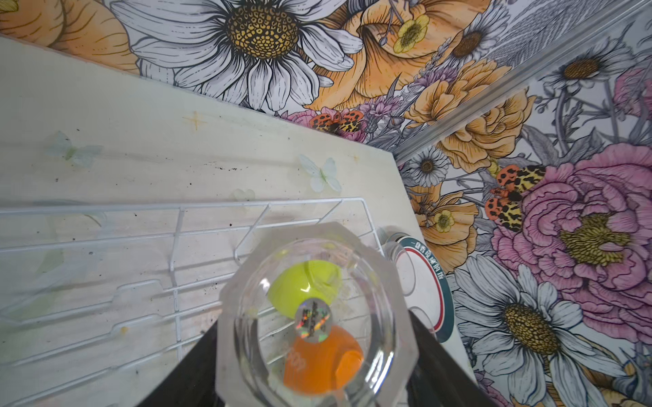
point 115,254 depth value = 24.0 centimeters
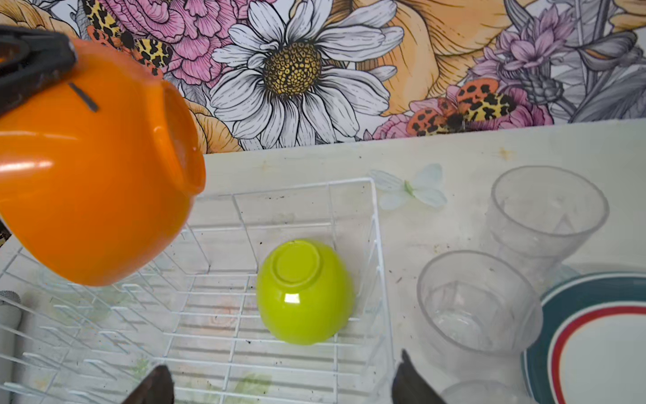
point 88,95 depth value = 10.0 centimeters
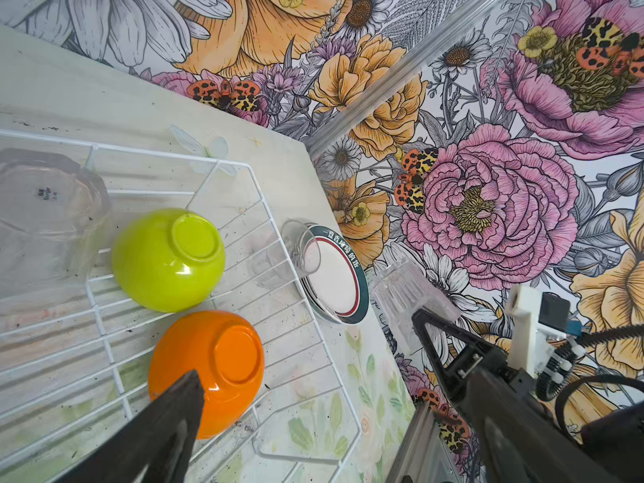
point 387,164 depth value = 71.9 centimeters
